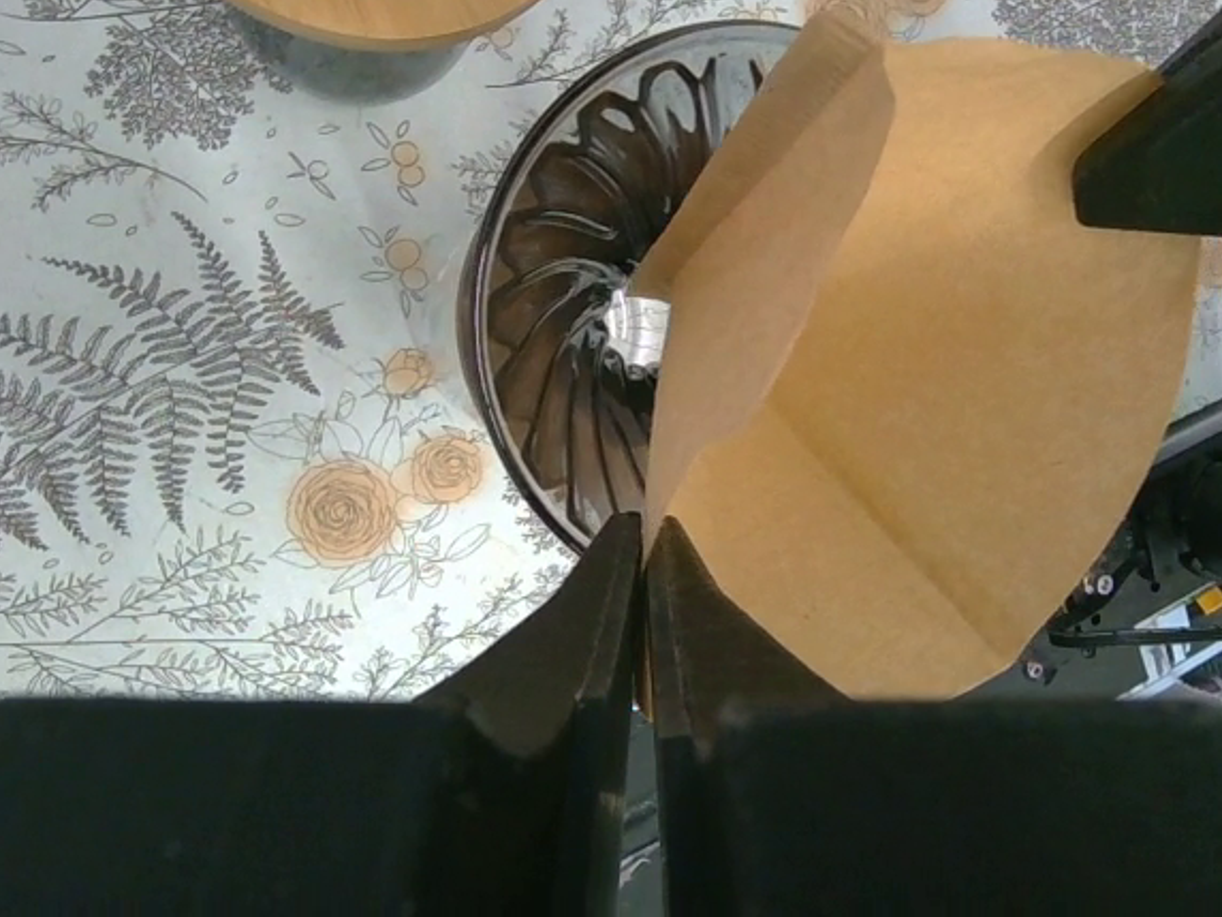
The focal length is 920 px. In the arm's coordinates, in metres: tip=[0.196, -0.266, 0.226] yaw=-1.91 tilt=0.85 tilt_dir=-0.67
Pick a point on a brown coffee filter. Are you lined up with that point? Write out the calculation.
Brown coffee filter: at (921, 366)
Where the gripper would land if lowered straight down: (573, 488)
Offset right in the image ~ 0.050 m
Offset up in the image ~ 0.026 m
Image right, in the arm's axes = (cos(yaw), sin(yaw)) = (cos(-1.91), sin(-1.91)) = (-0.333, -0.943)
Image up, in the arm's axes = (-sin(yaw), cos(yaw)) = (0.943, -0.333)
Move = offset right * image right + offset up * image up = 0.050 * (-0.333, -0.943) + 0.026 * (0.943, -0.333) = (0.008, -0.056) m
Goal = tip + move = (0.196, -0.266) + (0.008, -0.056) = (0.204, -0.322) m
Distance to move = sqrt(0.008**2 + (-0.056)**2) = 0.057 m
Lined up (within 0.02 m)? 0.057 >= 0.02, so no
